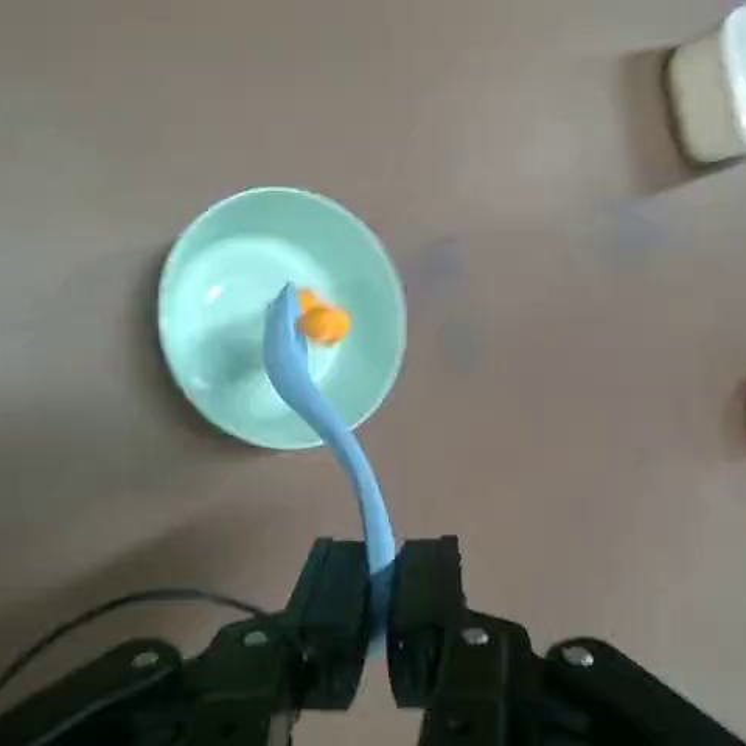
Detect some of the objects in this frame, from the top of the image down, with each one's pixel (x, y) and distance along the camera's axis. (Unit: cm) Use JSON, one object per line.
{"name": "mint green bowl", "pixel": [219, 278], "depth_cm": 29.6}
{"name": "orange food piece", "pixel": [325, 324], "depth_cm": 29.5}

